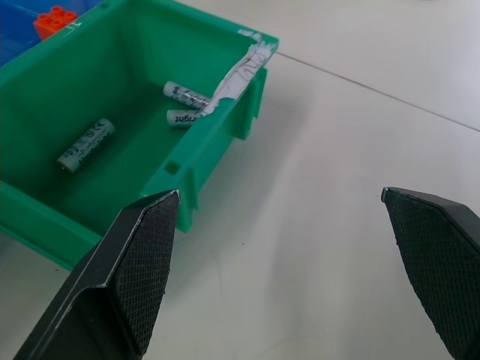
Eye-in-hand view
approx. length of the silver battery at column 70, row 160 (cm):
5.0
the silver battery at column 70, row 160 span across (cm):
1.4
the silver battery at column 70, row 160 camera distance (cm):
20.9
